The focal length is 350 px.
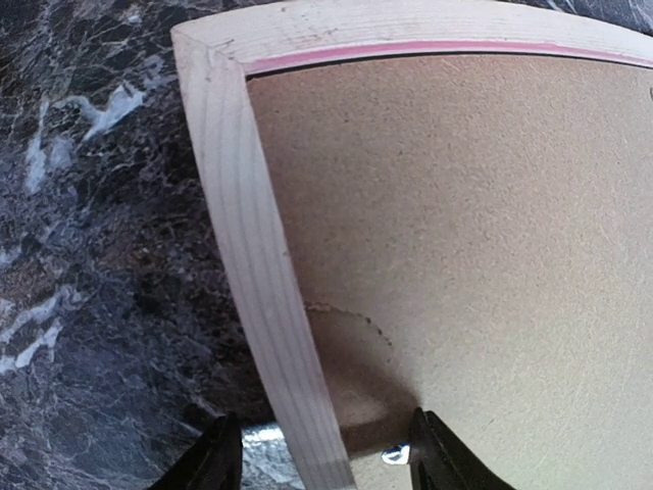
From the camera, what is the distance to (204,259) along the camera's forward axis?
89 mm

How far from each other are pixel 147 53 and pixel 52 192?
0.154ft

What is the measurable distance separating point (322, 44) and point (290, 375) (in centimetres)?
7.6

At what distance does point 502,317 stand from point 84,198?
0.131m

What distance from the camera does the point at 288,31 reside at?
2.66 inches

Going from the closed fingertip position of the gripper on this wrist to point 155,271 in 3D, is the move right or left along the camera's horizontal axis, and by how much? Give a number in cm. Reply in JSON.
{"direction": "left", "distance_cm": 4.6}

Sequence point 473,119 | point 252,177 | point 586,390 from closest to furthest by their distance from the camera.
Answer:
point 252,177 < point 473,119 < point 586,390

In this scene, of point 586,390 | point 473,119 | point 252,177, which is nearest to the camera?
point 252,177

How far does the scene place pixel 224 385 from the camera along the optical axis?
0.094 m

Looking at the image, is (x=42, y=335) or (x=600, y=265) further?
(x=600, y=265)

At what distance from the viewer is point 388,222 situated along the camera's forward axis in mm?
90

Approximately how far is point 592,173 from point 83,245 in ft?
0.573

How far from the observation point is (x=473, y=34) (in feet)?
0.255

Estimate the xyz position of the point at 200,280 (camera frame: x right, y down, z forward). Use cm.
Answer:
(-3.1, 0.9, 8.9)

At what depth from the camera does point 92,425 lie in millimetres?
87

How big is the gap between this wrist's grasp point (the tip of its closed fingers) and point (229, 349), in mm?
37

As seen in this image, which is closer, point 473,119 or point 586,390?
point 473,119

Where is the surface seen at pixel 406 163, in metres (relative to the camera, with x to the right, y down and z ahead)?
(0.024, -0.022, 0.090)

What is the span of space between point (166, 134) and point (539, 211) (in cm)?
11.6

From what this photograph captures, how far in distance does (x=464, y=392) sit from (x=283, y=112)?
0.332 feet

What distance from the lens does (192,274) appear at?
3.50 inches

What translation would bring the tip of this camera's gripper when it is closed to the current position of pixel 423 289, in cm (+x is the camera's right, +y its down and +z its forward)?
(2.7, -4.2, 0.2)

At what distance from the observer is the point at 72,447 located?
8.6 centimetres

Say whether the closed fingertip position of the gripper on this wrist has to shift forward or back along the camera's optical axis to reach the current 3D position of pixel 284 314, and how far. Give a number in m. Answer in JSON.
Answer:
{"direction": "back", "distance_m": 0.018}

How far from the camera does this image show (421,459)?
7.9 centimetres

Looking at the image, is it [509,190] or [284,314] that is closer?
[284,314]

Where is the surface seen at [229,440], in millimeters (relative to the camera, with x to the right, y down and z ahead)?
(-24, 52, 82)
